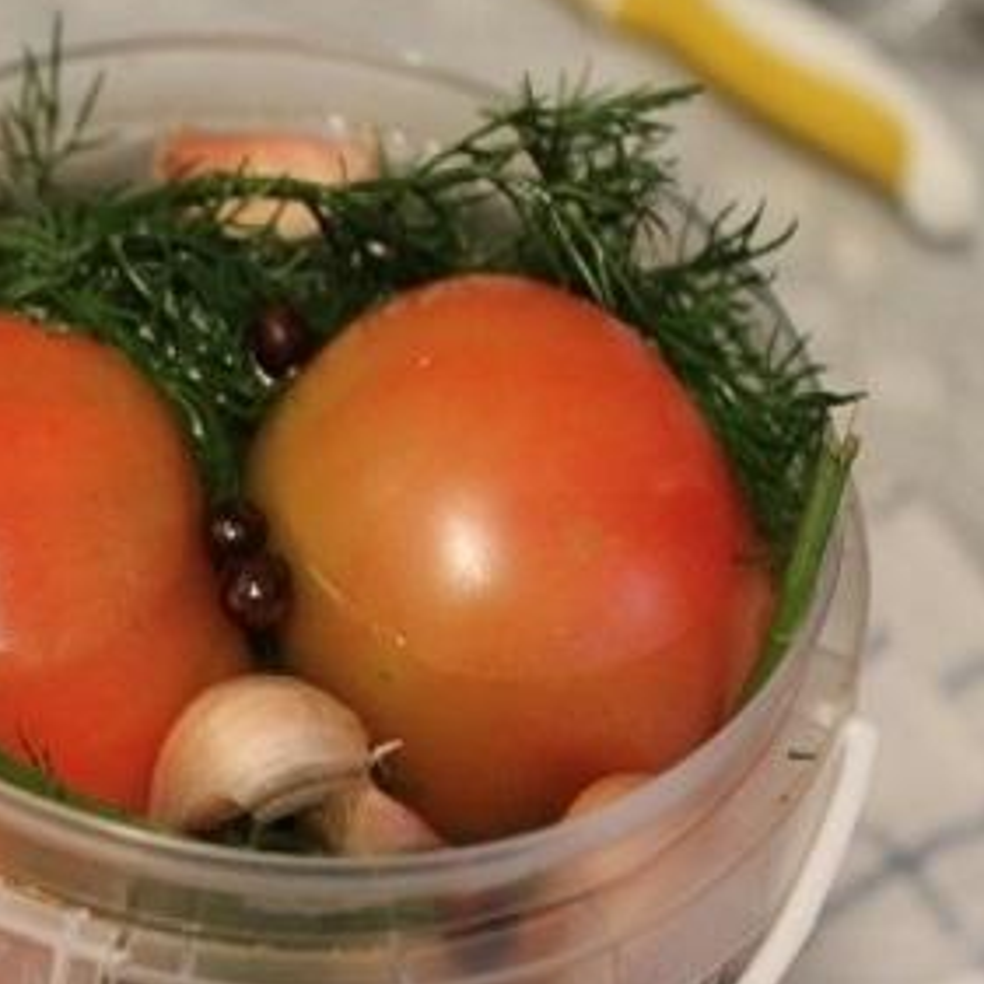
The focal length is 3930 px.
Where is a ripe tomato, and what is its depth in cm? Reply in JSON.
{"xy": [513, 551], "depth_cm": 42.6}
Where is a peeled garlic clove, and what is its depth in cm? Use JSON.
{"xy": [257, 754], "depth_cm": 41.4}
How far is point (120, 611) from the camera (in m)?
0.432
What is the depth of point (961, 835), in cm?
59.9
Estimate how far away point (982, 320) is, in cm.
72.1
